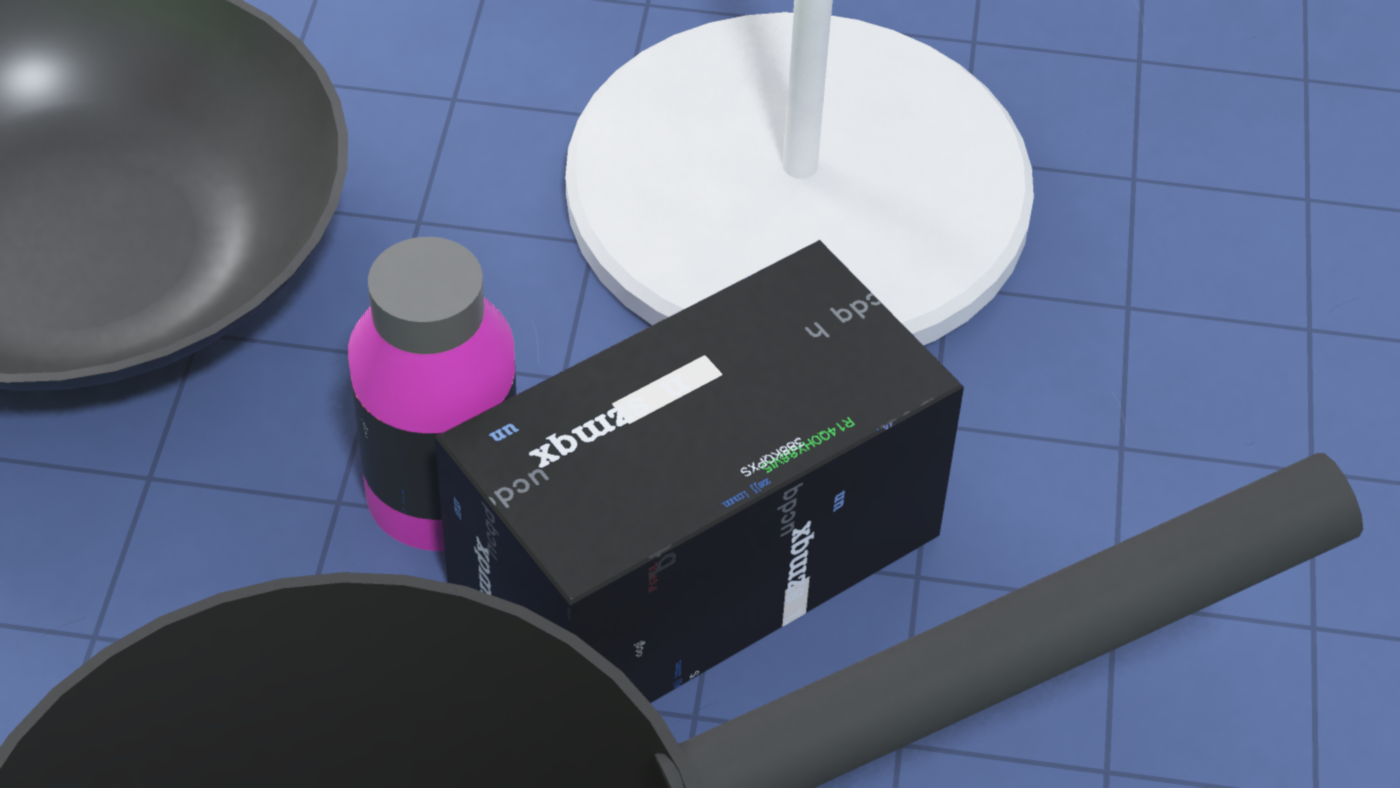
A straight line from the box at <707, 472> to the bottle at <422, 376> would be 0.080 meters long.
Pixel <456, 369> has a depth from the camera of 0.680 meters.
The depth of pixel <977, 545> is 0.738 meters.
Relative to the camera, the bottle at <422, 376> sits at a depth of 0.679 meters.
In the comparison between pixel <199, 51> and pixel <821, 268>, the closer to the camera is pixel <821, 268>.
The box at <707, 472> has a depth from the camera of 0.665 meters.
